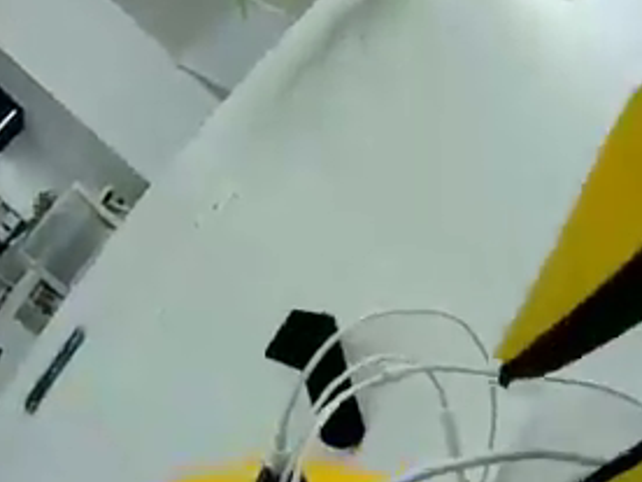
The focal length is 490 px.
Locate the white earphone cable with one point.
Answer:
[445, 420]

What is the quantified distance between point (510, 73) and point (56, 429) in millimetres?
569

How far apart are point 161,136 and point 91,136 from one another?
41.0 cm

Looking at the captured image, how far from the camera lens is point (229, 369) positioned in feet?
1.055

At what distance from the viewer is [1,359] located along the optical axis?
1.875 metres

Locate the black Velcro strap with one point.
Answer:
[310, 345]

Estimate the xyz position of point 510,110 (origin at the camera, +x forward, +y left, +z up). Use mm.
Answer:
(296, -125, 84)

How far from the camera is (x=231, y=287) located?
1.330ft

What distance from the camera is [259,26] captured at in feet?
4.817

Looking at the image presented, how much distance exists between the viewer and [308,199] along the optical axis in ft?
1.380

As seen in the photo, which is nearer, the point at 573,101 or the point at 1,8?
the point at 573,101

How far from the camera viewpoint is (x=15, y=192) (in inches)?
178.44

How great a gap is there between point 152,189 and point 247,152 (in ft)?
1.531

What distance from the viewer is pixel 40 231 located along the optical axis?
6.331 feet

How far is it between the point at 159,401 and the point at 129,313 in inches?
9.02

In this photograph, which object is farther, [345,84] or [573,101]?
[345,84]

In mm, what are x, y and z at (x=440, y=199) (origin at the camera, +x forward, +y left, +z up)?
(289, -72, 25)

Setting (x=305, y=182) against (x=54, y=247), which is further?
(x=54, y=247)

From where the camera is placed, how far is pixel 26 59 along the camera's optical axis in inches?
88.20
